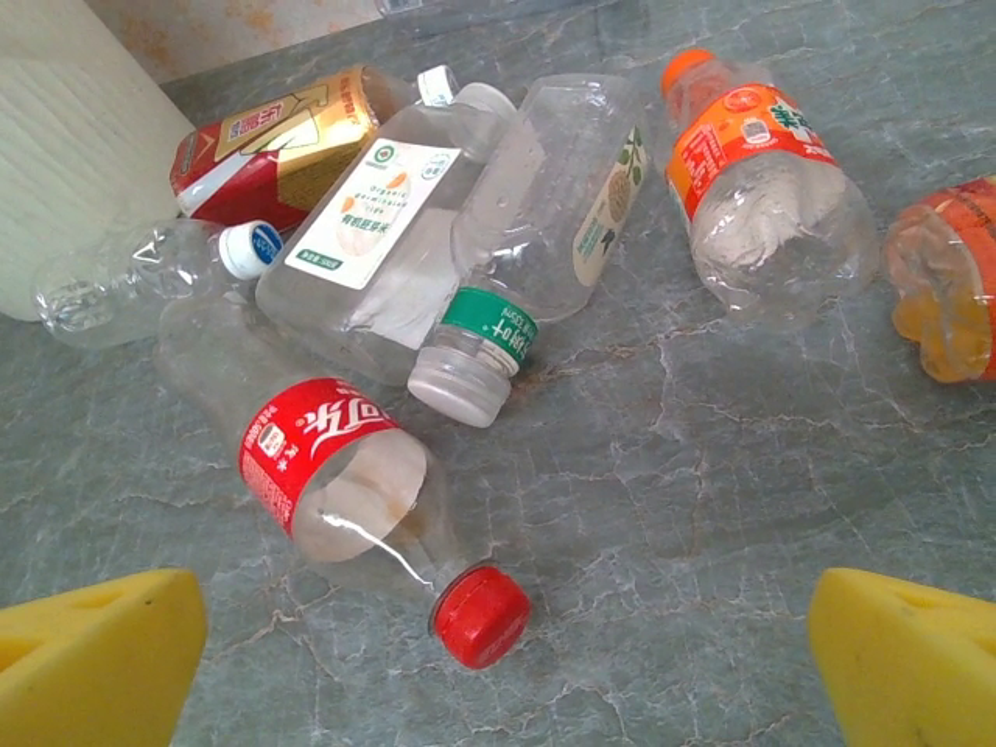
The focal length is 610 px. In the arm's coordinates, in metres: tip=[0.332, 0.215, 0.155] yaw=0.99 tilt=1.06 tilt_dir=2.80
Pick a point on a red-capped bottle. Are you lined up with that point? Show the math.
Red-capped bottle: pixel (354, 489)
Where the gripper would land, going straight down: (669, 677)
Offset right in the picture: about -0.094 m
Offset up in the picture: about 0.060 m
Picture right, in the arm's axes = (cos(yaw), sin(yaw)) = (cos(0.99), sin(0.99)) = (0.549, 0.836)
Picture up, in the arm's axes = (-sin(yaw), cos(yaw)) = (-0.836, 0.549)
Move = offset right * picture right + offset up * picture up = -0.094 * (0.549, 0.836) + 0.060 * (-0.836, 0.549) = (-0.102, -0.046) m
Goal = tip + move = (0.332, 0.215) + (-0.102, -0.046) = (0.230, 0.169) m
Length of the move = sqrt((-0.102)^2 + (-0.046)^2) = 0.112 m
Lined up (within 0.02 m)? 0.112 >= 0.02, so no
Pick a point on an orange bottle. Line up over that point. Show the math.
Orange bottle: pixel (942, 240)
Where the gripper would land, going straight down: (669, 677)
Offset right in the picture: about 0.106 m
Offset up in the picture: about 0.105 m
Picture right, in the arm's axes = (cos(yaw), sin(yaw)) = (cos(0.99), sin(0.99)) = (0.549, 0.836)
Picture up, in the arm's axes = (-sin(yaw), cos(yaw)) = (-0.836, 0.549)
Move = offset right * picture right + offset up * picture up = 0.106 * (0.549, 0.836) + 0.105 * (-0.836, 0.549) = (-0.030, 0.146) m
Goal = tip + move = (0.332, 0.215) + (-0.030, 0.146) = (0.302, 0.361) m
Length of the move = sqrt((-0.030)^2 + 0.146^2) = 0.149 m
Lined up to begin with (within 0.02 m)? 0.149 >= 0.02, so no
